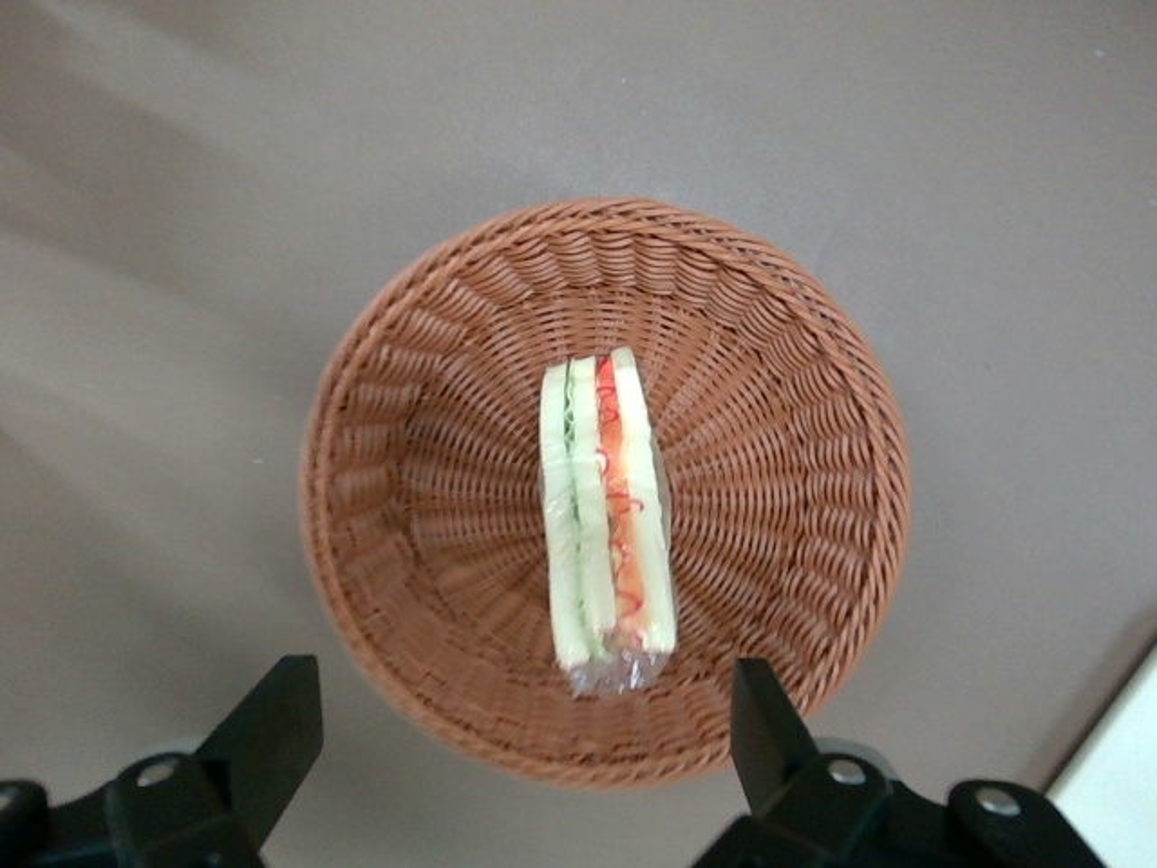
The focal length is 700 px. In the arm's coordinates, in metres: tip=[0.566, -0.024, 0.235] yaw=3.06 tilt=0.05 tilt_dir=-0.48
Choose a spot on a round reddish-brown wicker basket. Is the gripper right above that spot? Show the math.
Round reddish-brown wicker basket: at (794, 389)
Going straight down, the gripper lands at: (568, 522)
Offset right in the picture ≈ 0.111 m
Offset up in the picture ≈ 0.049 m
Picture right, in the arm's axes = (cos(yaw), sin(yaw)) = (cos(3.06), sin(3.06)) = (-0.997, 0.082)
Picture up, in the arm's axes = (-sin(yaw), cos(yaw)) = (-0.082, -0.997)
Move = offset right × picture right + offset up × picture up = 0.111 × (-0.997, 0.082) + 0.049 × (-0.082, -0.997) = (-0.115, -0.040) m
Target = tip + move = (0.566, -0.024) + (-0.115, -0.040) = (0.451, -0.064) m
Length of the move = √((-0.115)² + (-0.040)²) = 0.122 m
Lined up (within 0.02 m)? 0.122 ≥ 0.02, so no
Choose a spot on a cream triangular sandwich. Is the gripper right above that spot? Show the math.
Cream triangular sandwich: at (608, 525)
Going straight down, the gripper lands at: (568, 522)
Offset right in the picture ≈ 0.017 m
Offset up in the picture ≈ -0.001 m
Picture right, in the arm's axes = (cos(yaw), sin(yaw)) = (cos(3.06), sin(3.06)) = (-0.997, 0.082)
Picture up, in the arm's axes = (-sin(yaw), cos(yaw)) = (-0.082, -0.997)
Move = offset right × picture right + offset up × picture up = 0.017 × (-0.997, 0.082) + (-0.001) × (-0.082, -0.997) = (-0.017, 0.002) m
Target = tip + move = (0.566, -0.024) + (-0.017, 0.002) = (0.549, -0.022) m
Length of the move = √((-0.017)² + 0.002²) = 0.017 m
Lined up (within 0.02 m)? 0.017 < 0.02, so yes
